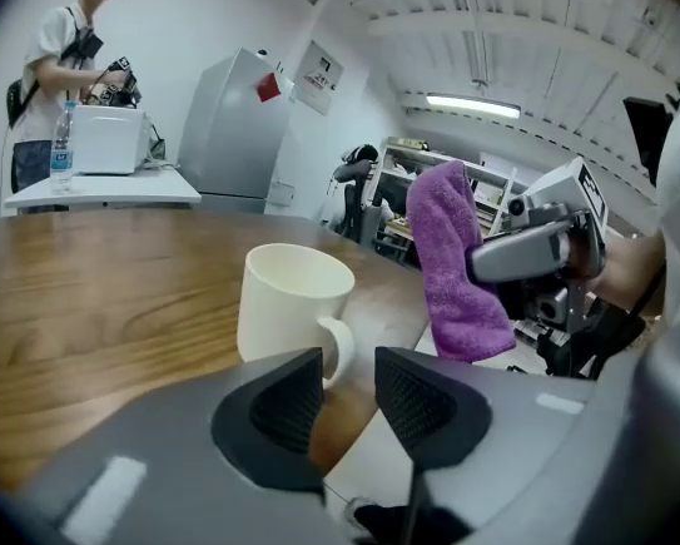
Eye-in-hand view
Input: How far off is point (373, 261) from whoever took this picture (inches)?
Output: 21.5 inches.
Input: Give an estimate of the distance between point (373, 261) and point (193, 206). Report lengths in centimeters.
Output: 110.2 centimeters.
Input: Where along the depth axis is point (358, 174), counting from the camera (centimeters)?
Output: 128.9 centimeters.
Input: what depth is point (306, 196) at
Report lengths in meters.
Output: 2.081 meters.
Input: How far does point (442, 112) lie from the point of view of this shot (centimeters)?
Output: 247.7 centimeters.
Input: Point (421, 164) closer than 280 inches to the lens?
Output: Yes.
